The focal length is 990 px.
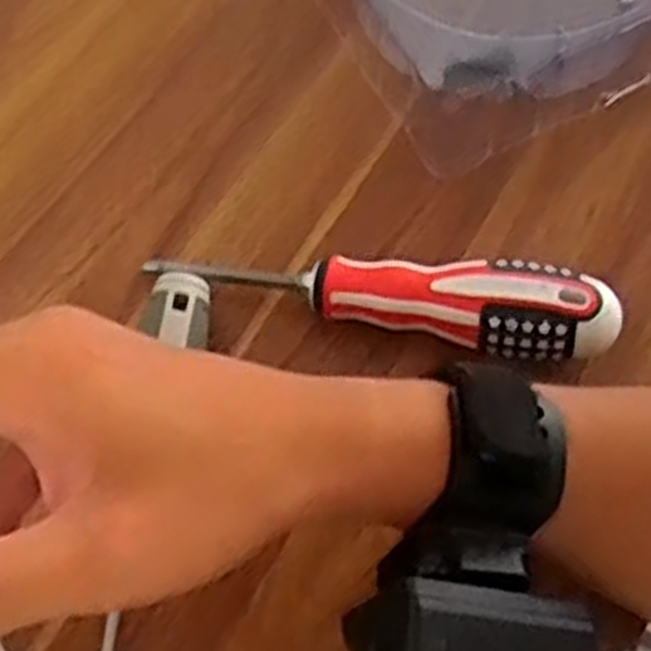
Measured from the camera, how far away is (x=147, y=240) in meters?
0.43

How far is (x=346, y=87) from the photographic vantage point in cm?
46.0

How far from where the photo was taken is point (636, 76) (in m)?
0.45

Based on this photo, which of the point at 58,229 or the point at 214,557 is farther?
the point at 58,229

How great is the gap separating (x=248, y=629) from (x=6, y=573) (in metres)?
0.15

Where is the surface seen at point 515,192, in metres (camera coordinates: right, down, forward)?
(0.084, -0.058, 0.435)

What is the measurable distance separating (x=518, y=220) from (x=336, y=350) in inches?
4.12

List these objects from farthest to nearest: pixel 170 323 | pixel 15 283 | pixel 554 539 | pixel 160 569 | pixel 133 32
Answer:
pixel 133 32 → pixel 15 283 → pixel 170 323 → pixel 554 539 → pixel 160 569

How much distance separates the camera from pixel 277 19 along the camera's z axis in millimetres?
478

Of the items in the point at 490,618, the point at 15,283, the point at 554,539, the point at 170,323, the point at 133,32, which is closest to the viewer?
the point at 490,618

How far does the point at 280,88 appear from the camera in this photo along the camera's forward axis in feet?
1.51

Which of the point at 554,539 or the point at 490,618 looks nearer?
the point at 490,618

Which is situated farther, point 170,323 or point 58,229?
point 58,229

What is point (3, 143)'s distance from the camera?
453 millimetres

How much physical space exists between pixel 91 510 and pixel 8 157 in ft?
0.85

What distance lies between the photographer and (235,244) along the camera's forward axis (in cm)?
42.9

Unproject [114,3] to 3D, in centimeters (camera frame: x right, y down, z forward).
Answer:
(-10.6, -16.2, 48.8)

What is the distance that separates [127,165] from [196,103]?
0.04 meters

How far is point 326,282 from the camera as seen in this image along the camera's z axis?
389 mm

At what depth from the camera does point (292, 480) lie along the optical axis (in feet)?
0.84

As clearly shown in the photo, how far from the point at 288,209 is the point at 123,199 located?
0.07 metres

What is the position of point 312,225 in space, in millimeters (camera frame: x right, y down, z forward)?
(-6, -44, 431)

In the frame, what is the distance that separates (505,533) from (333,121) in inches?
8.68
